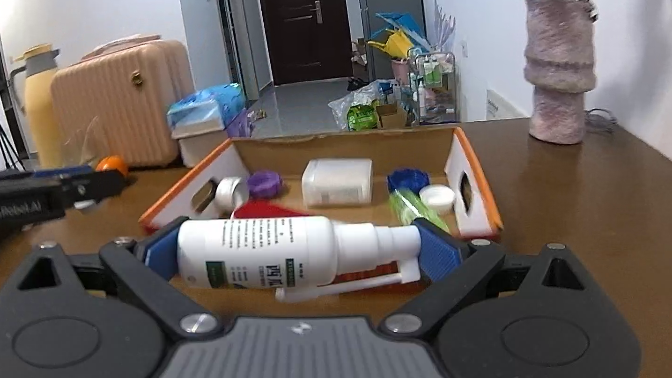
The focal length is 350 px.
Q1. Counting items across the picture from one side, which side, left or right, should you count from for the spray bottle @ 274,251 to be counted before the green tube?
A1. Left

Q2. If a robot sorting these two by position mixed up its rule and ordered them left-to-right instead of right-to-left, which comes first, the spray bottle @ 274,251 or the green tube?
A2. The spray bottle

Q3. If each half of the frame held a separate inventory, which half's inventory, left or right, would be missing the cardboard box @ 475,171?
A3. Left

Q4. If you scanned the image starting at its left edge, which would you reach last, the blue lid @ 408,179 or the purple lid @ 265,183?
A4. The blue lid

